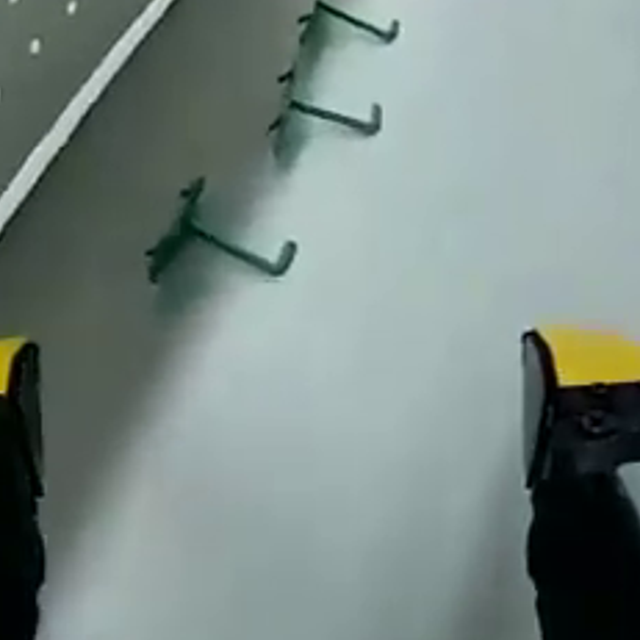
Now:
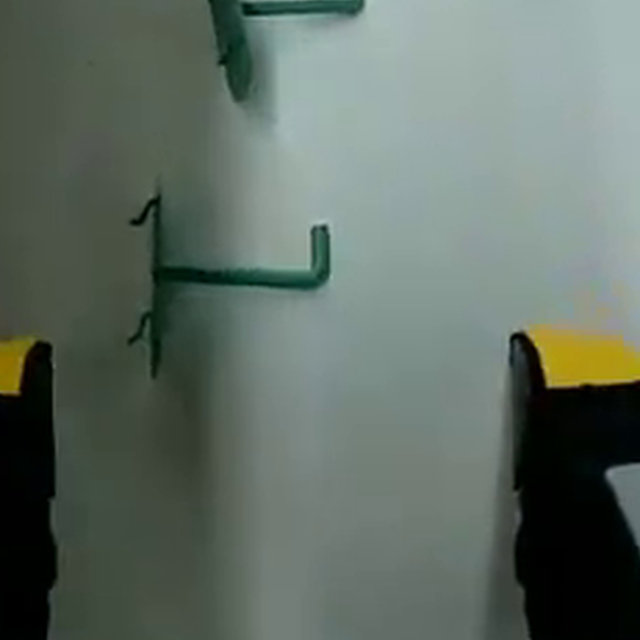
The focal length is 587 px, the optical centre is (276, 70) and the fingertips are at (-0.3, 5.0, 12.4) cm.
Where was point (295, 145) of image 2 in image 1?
[297, 191]
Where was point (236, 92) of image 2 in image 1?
[275, 149]
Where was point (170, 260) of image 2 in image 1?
[194, 220]
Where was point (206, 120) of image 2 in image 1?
[250, 157]
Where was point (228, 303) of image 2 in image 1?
[217, 260]
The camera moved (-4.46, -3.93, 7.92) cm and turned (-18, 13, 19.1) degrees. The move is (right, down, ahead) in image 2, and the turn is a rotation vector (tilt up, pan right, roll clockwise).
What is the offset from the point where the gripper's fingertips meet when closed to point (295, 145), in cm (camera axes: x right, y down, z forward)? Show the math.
Same point in image 1: (297, 191)
Lens distortion: small
Corrected for the turn = (297, 191) rotated by (18, -13, -19.1) degrees = (172, 16)
Disparity in y = 16 − 145 = -129 px
Pixels from centre = 16 − 70 = -54 px
Depth = (focal length × move down − pixels from centre × move ahead) ÷ disparity = (587 × (-3.93) − (-54) × 7.92) ÷ (-129) = (-2306.91 − (-427.68)) ÷ (-129) = -1879.23 ÷ (-129) = 14.6 cm
Right of the camera = (x − centre x) × depth ÷ focal length = (295 − 276) × 14.6 ÷ 587 = 0.5 cm
Down from the camera = (y − centre y) × depth ÷ focal length = (145 − 70) × 14.6 ÷ 587 = 1.9 cm
From the fingertips = (right, down, depth) − fingertips = (0.5, 1.9, 14.6) − (-0.3, 5.0, 12.4) = (0.8, -3.1, 2.2) cm
Would the fingertips close on that exact spot? no
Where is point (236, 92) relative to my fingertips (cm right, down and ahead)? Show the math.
Same point in image 1: (275, 149)
Lens distortion: small
Corrected for the turn = (275, 149) rotated by (18, -13, -19.1) degrees = (136, -16)
Disparity in y = -16 − 92 = -108 px
Pixels from centre = -16 − 70 = -86 px
Depth = (focal length × move down − pixels from centre × move ahead) ÷ disparity = (587 × (-3.93) − (-86) × 7.92) ÷ (-108) = (-2306.91 − (-681.12)) ÷ (-108) = -1625.79 ÷ (-108) = 15.1 cm
Right of the camera = (x − centre x) × depth ÷ focal length = (236 − 276) × 15.1 ÷ 587 = -1.0 cm
Down from the camera = (y − centre y) × depth ÷ focal length = (92 − 70) × 15.1 ÷ 587 = 0.6 cm
From the fingertips = (right, down, depth) − fingertips = (-1.0, 0.6, 15.1) − (-0.3, 5.0, 12.4) = (-0.7, -4.4, 2.7) cm
Would the fingertips close on that exact spot? no
